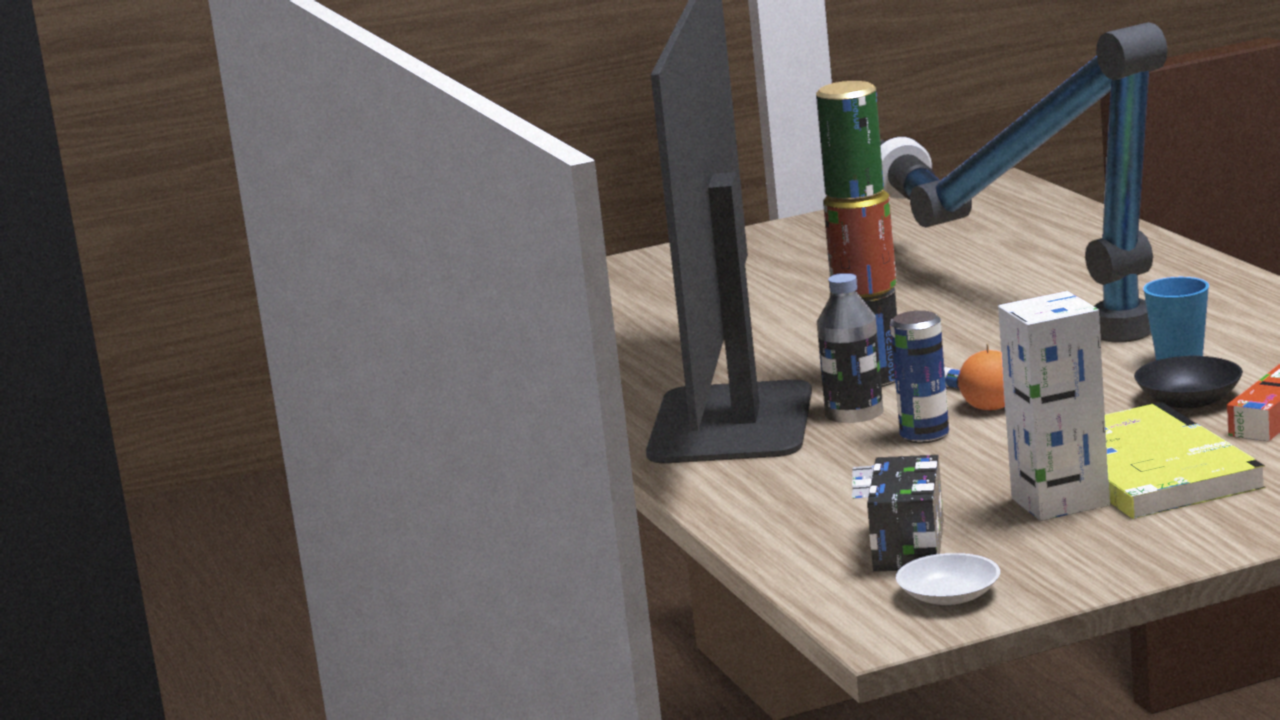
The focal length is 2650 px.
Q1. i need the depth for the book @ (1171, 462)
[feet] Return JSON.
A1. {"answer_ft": 8.6}

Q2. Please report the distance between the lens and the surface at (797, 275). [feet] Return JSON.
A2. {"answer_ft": 11.3}

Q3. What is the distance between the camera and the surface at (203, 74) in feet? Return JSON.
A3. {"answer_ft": 17.6}

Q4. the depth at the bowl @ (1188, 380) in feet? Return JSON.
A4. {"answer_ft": 9.5}

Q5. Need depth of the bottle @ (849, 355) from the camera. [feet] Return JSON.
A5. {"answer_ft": 9.4}

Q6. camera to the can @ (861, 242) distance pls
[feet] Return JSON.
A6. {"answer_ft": 9.6}

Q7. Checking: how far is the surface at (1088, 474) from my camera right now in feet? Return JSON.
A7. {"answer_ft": 8.5}

